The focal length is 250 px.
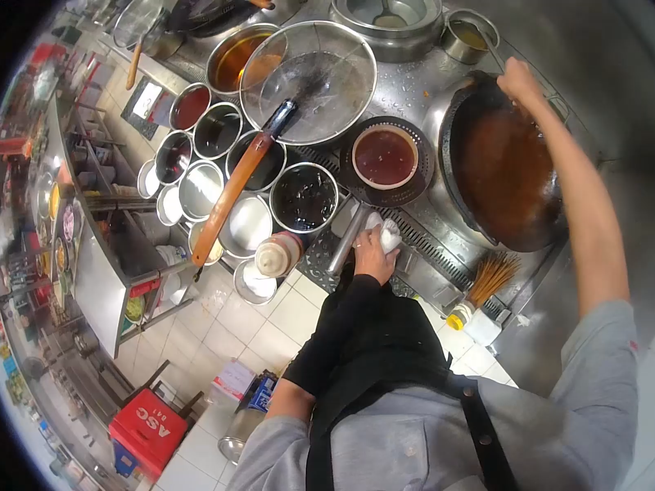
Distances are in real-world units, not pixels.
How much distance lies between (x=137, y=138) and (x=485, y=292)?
2.646 metres

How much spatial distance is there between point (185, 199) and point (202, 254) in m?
0.182

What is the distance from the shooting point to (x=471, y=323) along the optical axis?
653mm

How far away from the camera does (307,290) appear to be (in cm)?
155.2

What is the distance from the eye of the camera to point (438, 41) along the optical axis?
569mm

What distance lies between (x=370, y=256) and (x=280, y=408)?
0.371 m

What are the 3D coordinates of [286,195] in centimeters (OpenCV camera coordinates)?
(-10.6, -12.7, 62.9)

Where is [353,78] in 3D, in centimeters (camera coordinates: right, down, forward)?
(4.4, -36.4, 45.8)

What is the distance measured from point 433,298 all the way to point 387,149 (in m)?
0.421

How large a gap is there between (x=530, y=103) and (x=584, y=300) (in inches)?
12.47

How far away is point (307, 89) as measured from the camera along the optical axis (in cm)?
48.6

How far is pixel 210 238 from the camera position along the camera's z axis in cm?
54.1

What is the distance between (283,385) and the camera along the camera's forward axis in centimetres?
37.9

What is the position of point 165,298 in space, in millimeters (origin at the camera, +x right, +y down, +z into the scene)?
(-1105, 338, 1416)

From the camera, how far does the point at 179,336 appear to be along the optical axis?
1846 millimetres

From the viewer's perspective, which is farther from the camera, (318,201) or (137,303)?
(137,303)

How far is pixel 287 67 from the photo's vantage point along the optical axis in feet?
1.553

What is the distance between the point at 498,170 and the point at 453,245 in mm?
268

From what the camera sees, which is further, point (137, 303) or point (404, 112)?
point (137, 303)

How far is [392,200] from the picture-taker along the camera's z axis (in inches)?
25.44
